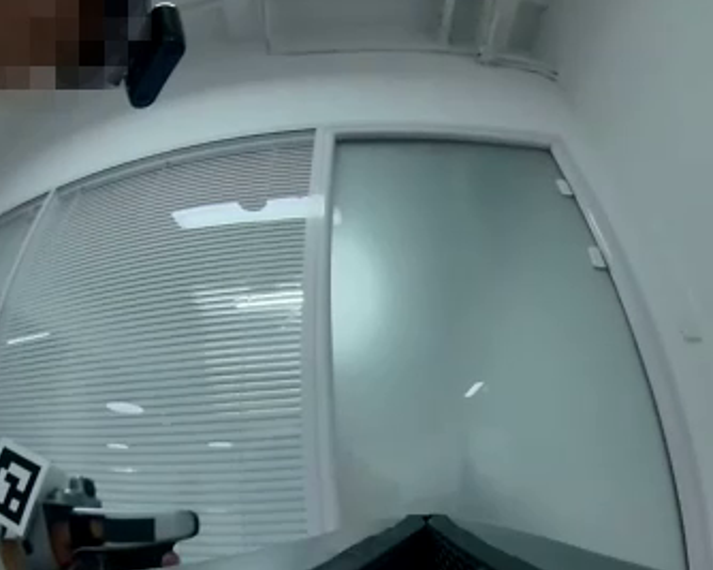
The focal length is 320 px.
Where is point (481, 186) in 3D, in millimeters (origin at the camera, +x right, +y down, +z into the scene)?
(449, -378, 1148)

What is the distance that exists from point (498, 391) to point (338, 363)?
41.0 cm

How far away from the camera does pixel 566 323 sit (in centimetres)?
81.7

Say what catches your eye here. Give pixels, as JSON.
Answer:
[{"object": "glass door", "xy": [474, 353]}]

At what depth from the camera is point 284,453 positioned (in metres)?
0.644

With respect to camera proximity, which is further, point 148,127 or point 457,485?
point 148,127

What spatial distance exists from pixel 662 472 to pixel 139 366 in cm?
146.0

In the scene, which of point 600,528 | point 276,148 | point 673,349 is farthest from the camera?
point 276,148

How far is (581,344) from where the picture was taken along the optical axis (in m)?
0.774

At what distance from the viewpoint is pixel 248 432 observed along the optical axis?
2.221 ft

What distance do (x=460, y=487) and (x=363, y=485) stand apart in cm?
22.1

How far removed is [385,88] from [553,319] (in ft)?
4.276

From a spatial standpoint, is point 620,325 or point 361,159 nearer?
point 620,325

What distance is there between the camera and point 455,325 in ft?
2.735

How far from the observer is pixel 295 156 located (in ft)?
3.920

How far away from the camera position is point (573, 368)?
0.738 metres

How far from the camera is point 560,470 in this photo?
23.27 inches

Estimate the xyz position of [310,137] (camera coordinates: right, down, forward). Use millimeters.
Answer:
(-183, -568, 1251)
